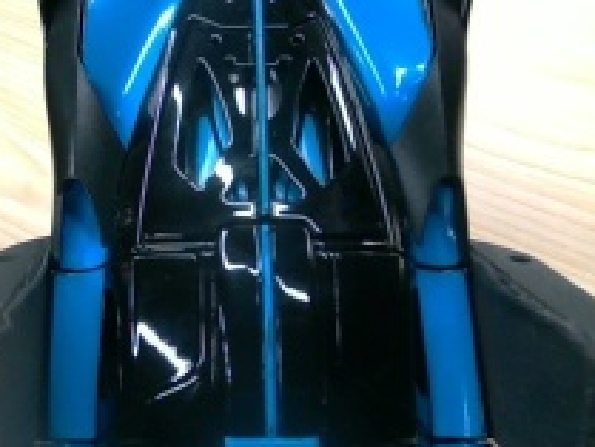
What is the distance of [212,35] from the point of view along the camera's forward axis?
0.08 metres

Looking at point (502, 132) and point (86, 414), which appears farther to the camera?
point (502, 132)

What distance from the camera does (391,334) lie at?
0.08 metres

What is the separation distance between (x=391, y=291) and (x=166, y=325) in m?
0.03

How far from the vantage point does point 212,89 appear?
8.2 centimetres

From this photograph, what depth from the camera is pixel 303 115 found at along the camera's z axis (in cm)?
8.2

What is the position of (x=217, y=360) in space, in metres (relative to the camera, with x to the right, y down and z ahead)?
(-0.010, 0.016, 0.072)

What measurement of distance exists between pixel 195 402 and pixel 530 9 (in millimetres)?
291

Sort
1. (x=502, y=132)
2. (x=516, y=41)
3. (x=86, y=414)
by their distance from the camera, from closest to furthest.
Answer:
(x=86, y=414) → (x=502, y=132) → (x=516, y=41)

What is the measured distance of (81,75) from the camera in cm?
8.2

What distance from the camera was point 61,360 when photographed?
72 millimetres

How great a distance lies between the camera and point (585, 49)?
28.6cm

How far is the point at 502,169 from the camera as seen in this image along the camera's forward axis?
0.821 ft

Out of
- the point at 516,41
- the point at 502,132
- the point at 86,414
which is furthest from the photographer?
the point at 516,41

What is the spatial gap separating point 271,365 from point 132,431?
0.061 feet

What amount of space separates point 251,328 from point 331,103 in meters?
0.03

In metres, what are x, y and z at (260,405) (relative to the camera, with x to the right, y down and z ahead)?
(-0.004, 0.021, 0.072)

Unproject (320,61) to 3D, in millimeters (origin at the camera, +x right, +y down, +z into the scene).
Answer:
(3, -22, 84)

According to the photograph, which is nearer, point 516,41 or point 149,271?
point 149,271

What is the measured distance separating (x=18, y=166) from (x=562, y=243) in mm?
245

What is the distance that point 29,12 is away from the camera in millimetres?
406

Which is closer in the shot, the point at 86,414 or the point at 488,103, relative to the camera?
the point at 86,414
